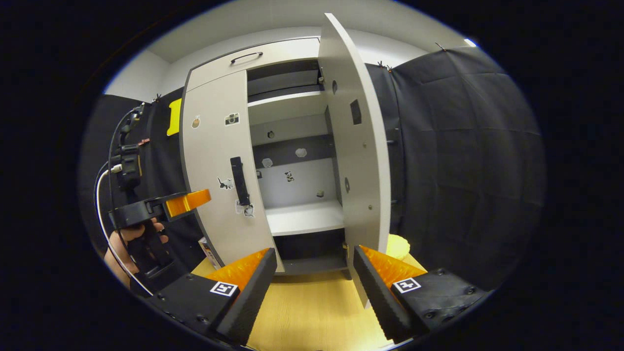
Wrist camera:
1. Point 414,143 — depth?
around 0.871 meters
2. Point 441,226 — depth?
around 0.755 meters
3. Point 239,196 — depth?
around 0.380 meters
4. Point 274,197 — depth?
around 0.716 meters
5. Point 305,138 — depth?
around 0.689 meters
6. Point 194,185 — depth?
around 0.409 meters
